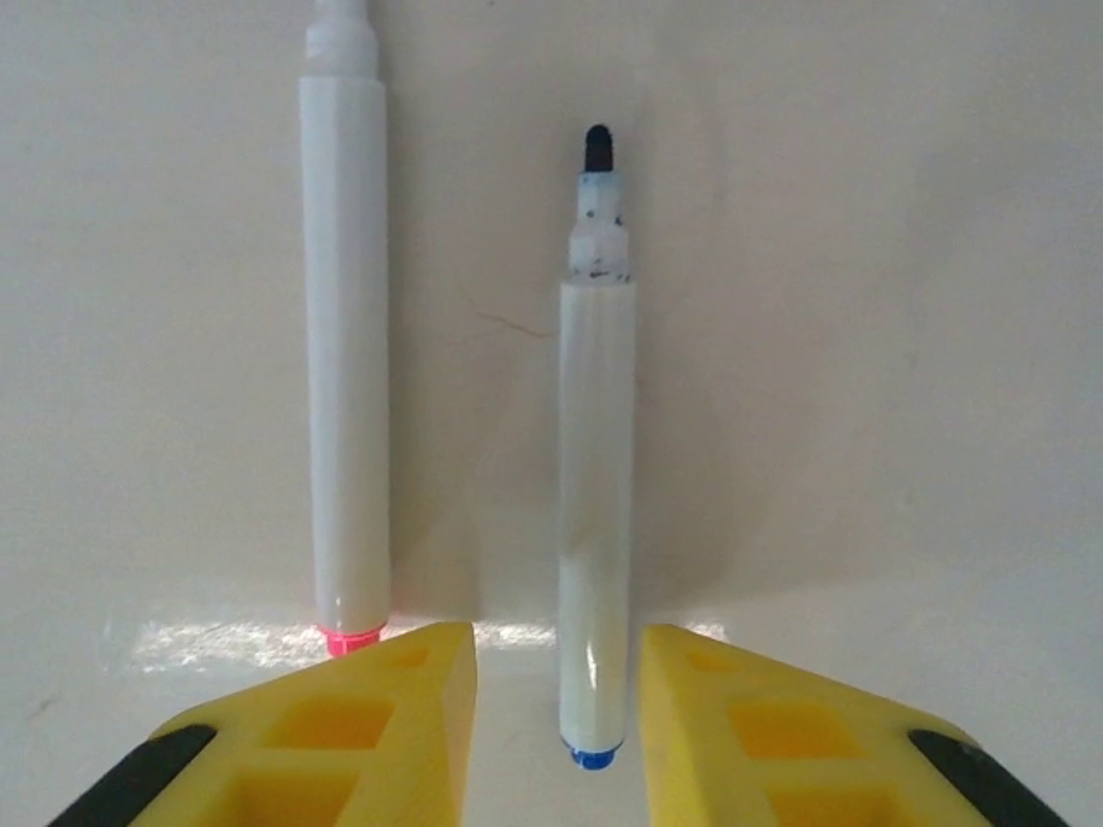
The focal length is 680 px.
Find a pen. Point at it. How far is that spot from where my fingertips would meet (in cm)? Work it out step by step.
Where the fingertips would meet: at (557, 655), depth ≈ 9.4 cm
Pen: at (598, 292), depth ≈ 8.1 cm
Ahead = object depth − fingertip depth = 8.1 − 9.4 = -1.3 cm
Right of the fingertips ≈ 0.5 cm
Down from the fingertips ≈ -4.8 cm
Straight-line distance = √(ahead² + right² + down²) = √((-1.3)² + 0.5² + (-4.8)²) = 5.0 cm
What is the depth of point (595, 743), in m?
0.098
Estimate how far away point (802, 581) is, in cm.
9.8
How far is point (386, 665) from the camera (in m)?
0.076
